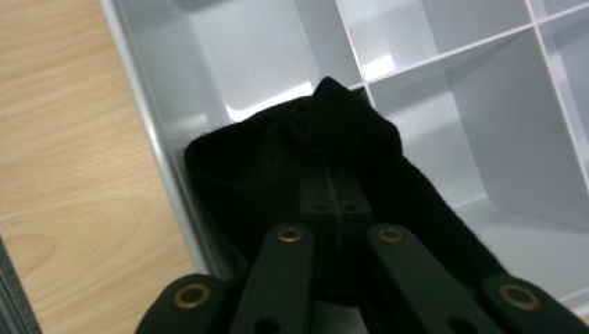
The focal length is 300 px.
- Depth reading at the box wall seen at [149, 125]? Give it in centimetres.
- Somewhere near 7.1 centimetres.
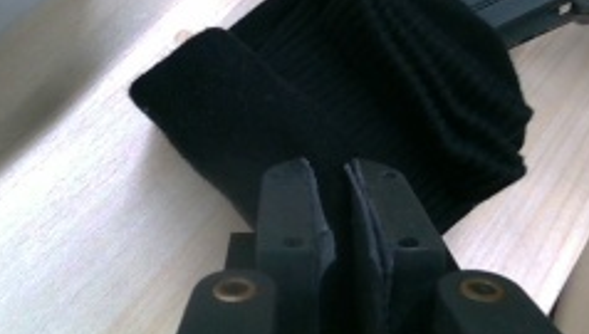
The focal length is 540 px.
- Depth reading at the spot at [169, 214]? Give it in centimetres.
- Somewhere near 15.6 centimetres.
